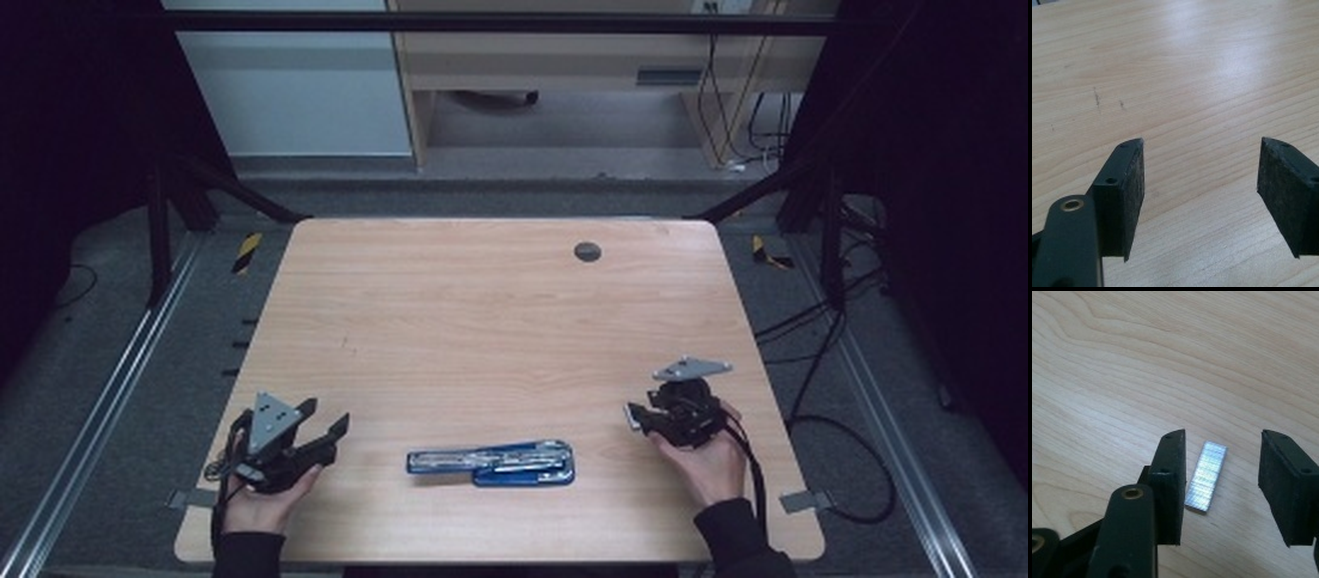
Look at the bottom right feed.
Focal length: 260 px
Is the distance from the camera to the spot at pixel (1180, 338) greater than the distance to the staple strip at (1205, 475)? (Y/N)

Y.

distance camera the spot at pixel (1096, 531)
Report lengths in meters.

0.067 m.

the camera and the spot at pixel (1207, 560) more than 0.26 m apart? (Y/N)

N.

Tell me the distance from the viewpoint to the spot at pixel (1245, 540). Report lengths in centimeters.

12.3 cm.

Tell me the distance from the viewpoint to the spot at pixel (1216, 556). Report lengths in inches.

4.8 in.

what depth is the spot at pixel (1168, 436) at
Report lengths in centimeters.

9.7 cm.

